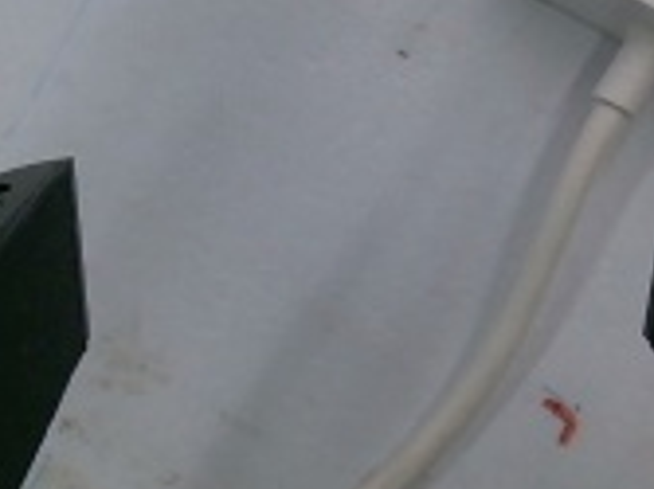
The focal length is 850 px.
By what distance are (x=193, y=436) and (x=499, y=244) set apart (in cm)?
8.8

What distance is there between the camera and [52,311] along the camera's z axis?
10.3cm

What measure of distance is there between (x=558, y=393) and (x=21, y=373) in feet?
0.468

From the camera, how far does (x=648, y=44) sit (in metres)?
0.180

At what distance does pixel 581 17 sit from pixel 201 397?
0.127m

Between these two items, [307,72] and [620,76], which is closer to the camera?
[620,76]

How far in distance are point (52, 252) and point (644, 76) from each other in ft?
0.434

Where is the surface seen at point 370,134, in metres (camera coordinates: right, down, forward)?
(0.010, -0.026, 0.205)

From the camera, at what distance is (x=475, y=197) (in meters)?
0.202

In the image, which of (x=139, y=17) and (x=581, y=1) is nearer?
(x=581, y=1)

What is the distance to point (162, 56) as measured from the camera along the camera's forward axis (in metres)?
0.209

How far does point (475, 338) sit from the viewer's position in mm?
204

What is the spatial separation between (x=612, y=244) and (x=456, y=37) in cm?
6.1

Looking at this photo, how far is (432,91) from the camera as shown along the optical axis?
0.665ft

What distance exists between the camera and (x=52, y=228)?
0.345 ft

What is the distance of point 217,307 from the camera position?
21.0 cm

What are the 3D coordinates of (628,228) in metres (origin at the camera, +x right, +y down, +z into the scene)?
(0.069, -0.004, 0.199)

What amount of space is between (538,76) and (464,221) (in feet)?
0.125

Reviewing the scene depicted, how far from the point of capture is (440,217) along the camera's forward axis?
8.01 inches

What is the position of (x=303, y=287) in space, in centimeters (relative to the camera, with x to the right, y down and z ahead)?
(-0.6, 1.0, 20.7)
